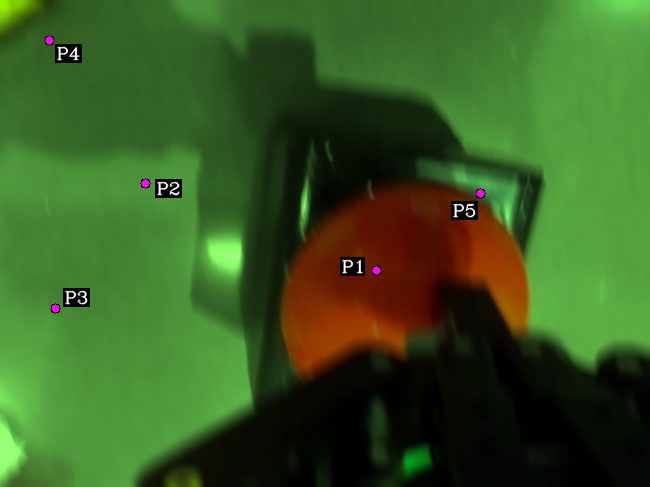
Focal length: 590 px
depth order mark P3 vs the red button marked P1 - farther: mark P3
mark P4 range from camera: 24.3 cm
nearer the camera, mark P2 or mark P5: mark P5
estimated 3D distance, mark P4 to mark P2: 6.5 cm
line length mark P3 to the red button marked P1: 17.0 cm
